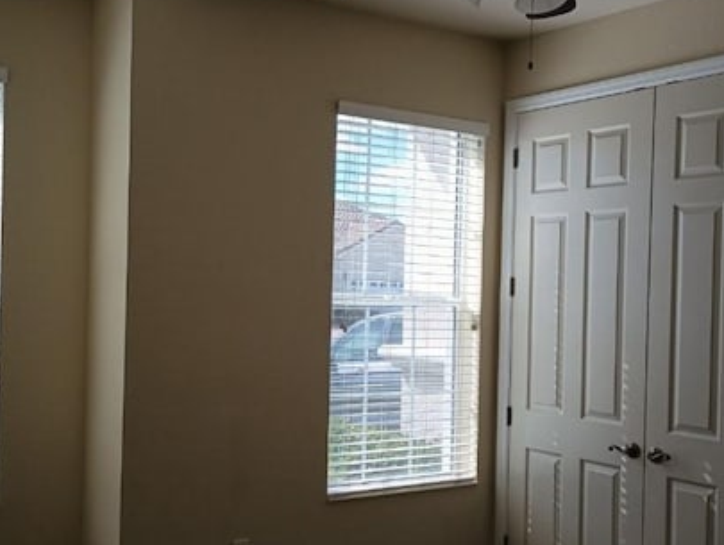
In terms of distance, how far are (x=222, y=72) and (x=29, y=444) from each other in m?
1.64

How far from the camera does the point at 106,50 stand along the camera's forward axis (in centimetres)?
359

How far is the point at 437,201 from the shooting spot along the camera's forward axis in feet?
14.3

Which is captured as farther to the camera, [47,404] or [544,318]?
[544,318]

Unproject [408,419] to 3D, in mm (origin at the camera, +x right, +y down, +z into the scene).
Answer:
(210, 669, 4267)

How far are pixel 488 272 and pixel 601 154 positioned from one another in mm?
777

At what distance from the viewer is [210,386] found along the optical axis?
141 inches

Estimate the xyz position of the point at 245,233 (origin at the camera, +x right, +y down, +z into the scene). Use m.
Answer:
(-0.46, -0.16, 3.71)

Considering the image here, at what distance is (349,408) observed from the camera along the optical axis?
406 cm

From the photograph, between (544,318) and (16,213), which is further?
(544,318)

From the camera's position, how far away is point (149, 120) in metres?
3.44

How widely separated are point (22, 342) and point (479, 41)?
8.27 ft

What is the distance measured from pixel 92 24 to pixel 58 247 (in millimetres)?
908

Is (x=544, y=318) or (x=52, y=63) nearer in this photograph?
(x=52, y=63)

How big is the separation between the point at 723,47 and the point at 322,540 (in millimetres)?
2533

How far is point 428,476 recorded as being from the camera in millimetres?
4349

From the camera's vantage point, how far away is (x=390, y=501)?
418 cm

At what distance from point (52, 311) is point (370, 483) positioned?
157cm

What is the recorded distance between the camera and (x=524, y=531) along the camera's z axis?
439 centimetres

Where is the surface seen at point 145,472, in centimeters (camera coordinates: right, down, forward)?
(-81, 75, 343)

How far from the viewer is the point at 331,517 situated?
157 inches
